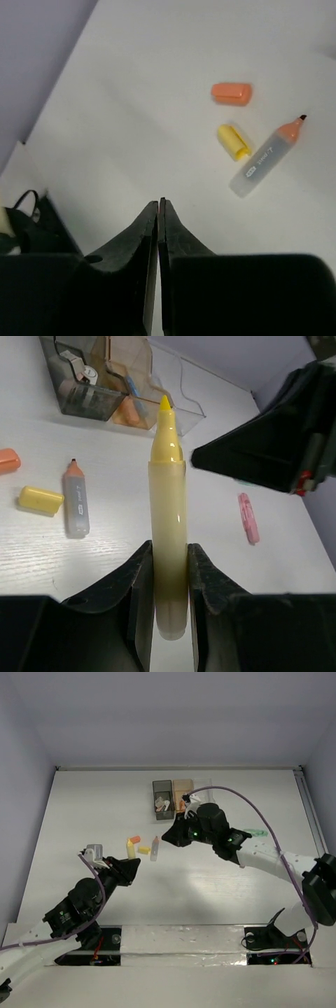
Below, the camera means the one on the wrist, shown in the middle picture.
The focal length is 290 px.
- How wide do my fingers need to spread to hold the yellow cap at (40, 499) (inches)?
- 0.9 in
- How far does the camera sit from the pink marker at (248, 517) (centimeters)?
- 56.0 cm
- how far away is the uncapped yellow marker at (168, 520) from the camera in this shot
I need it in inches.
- 4.5 in
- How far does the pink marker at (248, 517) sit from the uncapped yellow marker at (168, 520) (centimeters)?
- 46.5 cm
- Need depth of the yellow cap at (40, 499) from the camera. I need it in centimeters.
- 30.3 cm
